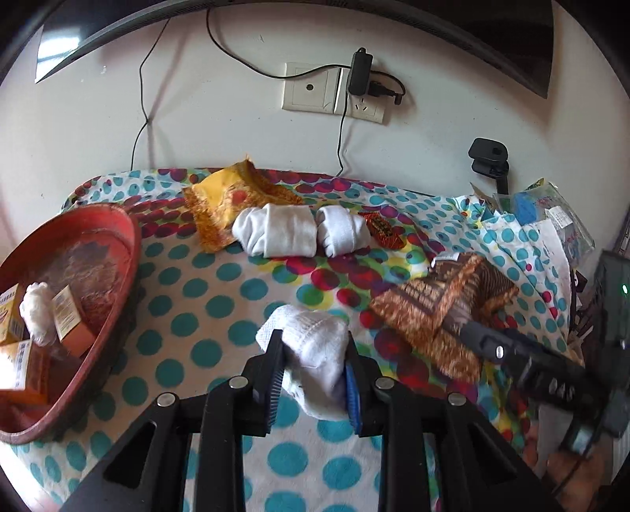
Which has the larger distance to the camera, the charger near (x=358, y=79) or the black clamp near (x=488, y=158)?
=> black clamp
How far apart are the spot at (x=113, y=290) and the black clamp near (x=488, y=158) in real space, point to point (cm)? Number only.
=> 57.3
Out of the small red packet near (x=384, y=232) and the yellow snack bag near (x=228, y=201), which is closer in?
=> yellow snack bag
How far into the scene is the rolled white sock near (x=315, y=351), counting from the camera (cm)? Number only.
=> 9.3
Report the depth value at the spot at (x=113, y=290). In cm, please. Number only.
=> 18.2
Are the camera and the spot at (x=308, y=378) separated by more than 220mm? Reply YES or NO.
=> NO
